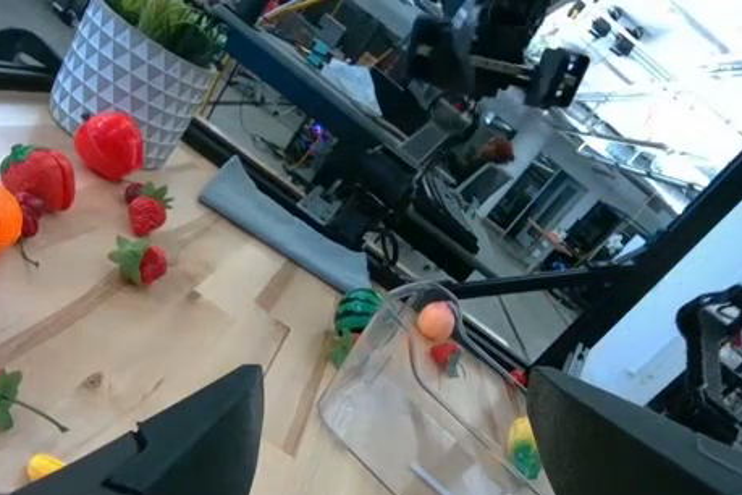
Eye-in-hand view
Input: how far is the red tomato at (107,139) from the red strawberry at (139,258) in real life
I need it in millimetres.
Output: approximately 134 millimetres
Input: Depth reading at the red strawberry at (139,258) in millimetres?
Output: approximately 330 millimetres
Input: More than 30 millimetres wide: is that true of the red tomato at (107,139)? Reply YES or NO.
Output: YES
